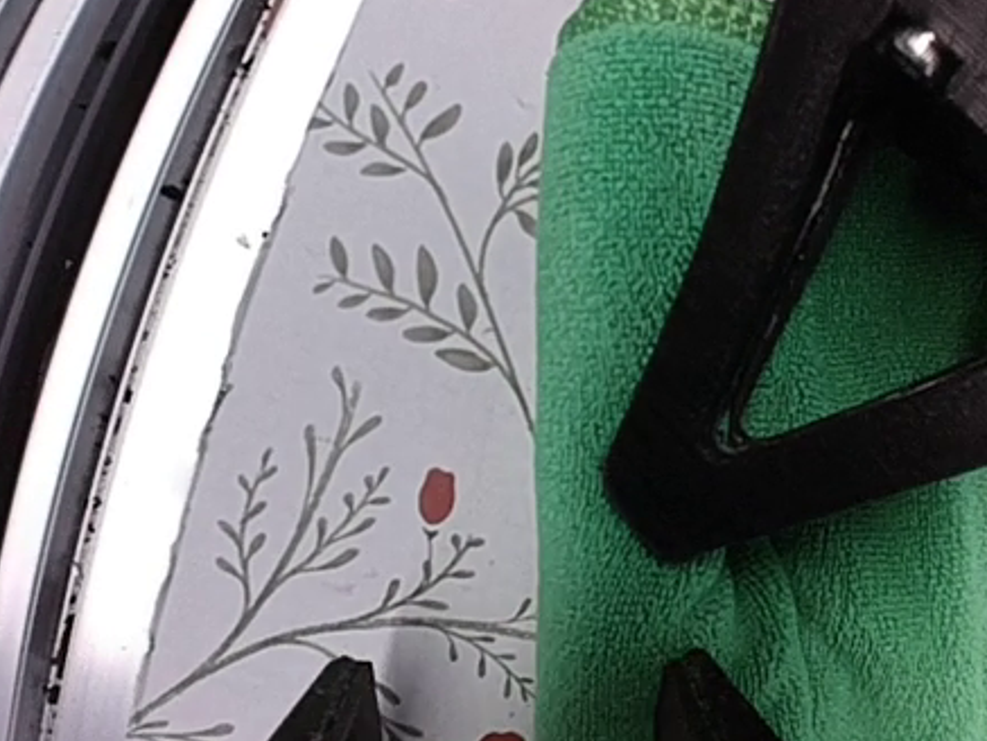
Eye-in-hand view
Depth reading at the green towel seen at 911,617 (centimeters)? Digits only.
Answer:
9.5
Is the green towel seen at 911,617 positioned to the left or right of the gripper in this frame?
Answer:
right
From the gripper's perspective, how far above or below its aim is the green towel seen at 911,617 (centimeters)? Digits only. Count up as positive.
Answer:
0.4
